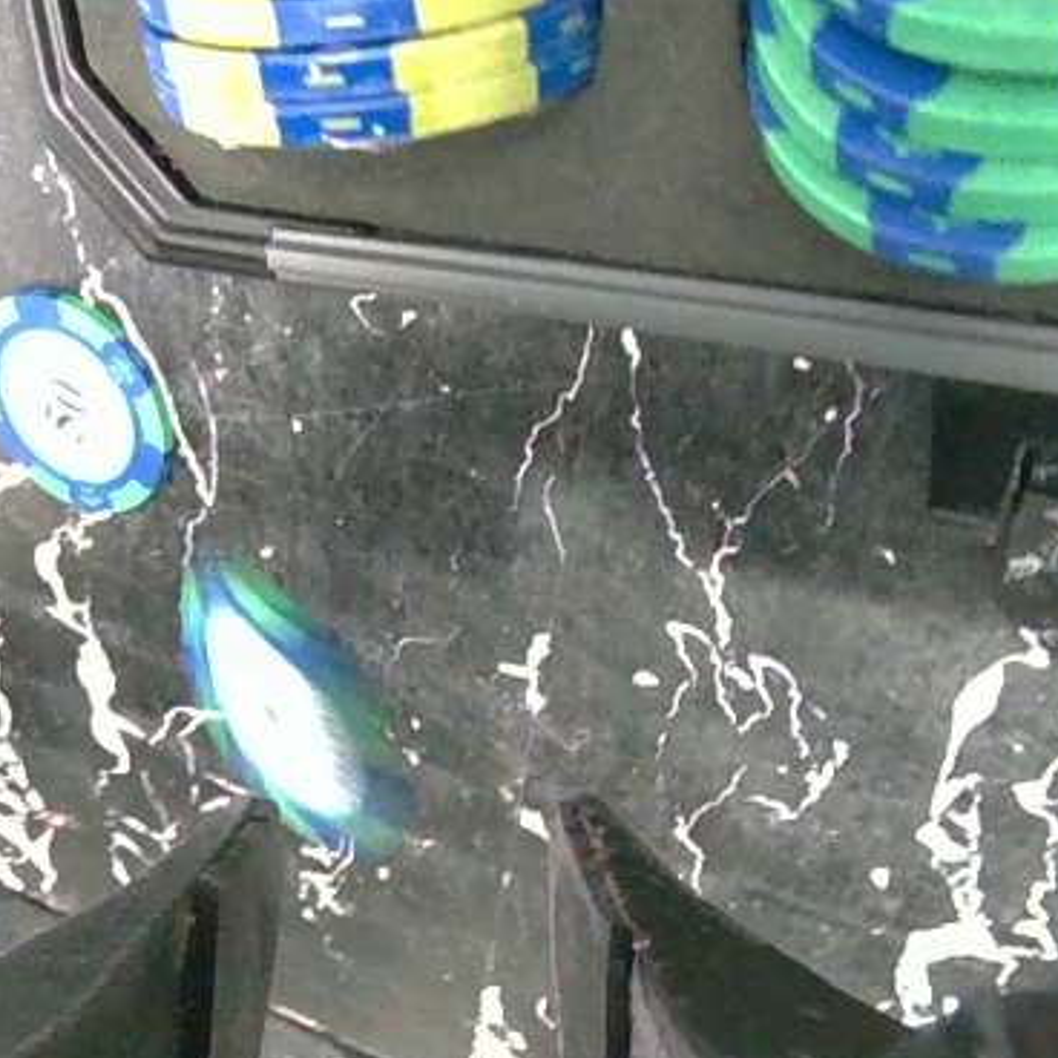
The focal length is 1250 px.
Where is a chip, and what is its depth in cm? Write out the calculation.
Location: (79, 406)
Opposite edges: (2, 300), (141, 501)
Size in the image = √((141 − 2)² + (501 − 300)²) = 244 px
True size ≈ 3.9 cm
Distance from the camera = focal length × true size / size in the image = 1250 × 3.9 / 244 = 20.0 cm
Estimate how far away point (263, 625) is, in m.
0.23
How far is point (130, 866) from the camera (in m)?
0.29
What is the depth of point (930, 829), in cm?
19.0
